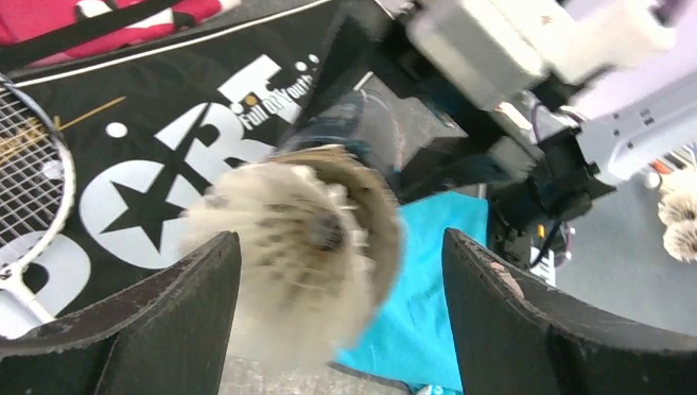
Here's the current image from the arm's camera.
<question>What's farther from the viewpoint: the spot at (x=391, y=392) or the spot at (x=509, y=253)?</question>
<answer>spot at (x=509, y=253)</answer>
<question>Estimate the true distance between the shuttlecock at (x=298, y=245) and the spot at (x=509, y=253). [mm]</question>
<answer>434</answer>
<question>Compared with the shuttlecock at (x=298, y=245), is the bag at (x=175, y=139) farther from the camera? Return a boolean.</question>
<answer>True</answer>
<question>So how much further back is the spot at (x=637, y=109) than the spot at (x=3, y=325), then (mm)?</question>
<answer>138</answer>
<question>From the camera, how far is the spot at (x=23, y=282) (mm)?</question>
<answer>322</answer>
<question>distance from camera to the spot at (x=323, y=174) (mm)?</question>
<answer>155</answer>
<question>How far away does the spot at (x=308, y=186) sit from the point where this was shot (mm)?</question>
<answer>153</answer>
